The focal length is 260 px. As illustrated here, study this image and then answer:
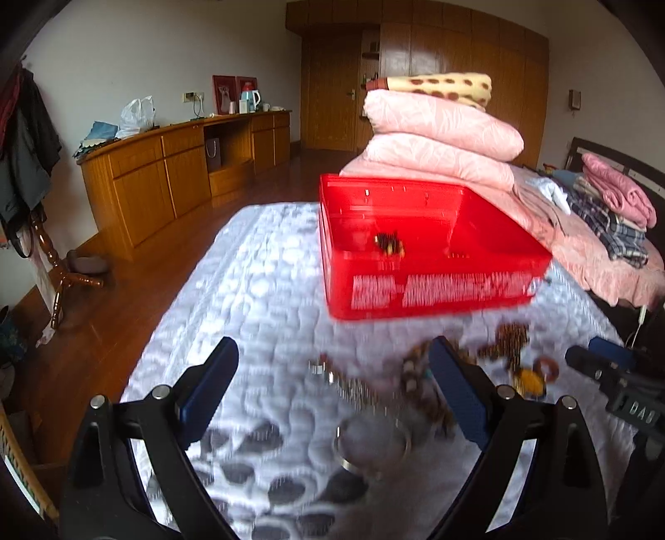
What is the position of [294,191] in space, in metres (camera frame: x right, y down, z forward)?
(-0.331, -0.684, 2.052)

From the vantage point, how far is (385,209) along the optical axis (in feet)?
1.315

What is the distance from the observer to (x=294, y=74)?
3010 mm

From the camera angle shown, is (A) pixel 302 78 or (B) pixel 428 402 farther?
(A) pixel 302 78

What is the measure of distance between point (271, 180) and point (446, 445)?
8.184ft

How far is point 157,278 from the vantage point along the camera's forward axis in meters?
1.089

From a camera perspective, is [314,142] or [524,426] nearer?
[524,426]

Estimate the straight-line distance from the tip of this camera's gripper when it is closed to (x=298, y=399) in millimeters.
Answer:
65

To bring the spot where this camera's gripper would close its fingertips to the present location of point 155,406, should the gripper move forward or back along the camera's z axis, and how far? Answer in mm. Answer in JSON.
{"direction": "back", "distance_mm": 75}

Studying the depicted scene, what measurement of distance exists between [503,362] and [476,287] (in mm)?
75

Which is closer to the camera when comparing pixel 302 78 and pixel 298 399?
pixel 298 399

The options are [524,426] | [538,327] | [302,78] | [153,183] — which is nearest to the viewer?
[524,426]

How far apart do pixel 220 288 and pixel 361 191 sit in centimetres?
25.2

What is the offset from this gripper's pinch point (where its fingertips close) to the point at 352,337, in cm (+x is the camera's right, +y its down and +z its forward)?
(1.5, 1.9, 7.9)

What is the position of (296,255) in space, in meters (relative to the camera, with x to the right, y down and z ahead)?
(-0.046, -0.021, 0.307)

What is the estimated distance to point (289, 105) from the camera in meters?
3.195

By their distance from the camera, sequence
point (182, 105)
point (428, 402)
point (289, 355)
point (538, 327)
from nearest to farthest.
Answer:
point (428, 402) < point (289, 355) < point (538, 327) < point (182, 105)

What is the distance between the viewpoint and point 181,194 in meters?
1.394

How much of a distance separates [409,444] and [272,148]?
272.0cm

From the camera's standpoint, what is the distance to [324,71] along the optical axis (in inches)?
119.71

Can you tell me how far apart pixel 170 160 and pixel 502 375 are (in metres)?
1.739

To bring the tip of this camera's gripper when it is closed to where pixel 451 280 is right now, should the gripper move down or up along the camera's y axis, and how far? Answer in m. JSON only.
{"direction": "up", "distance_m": 0.028}

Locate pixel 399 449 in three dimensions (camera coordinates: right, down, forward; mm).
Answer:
(41, 112, 130)

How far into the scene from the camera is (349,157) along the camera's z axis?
130.54 inches

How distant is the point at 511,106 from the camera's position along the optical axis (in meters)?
2.193

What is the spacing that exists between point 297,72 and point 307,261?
4.224 meters

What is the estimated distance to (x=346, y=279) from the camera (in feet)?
0.630
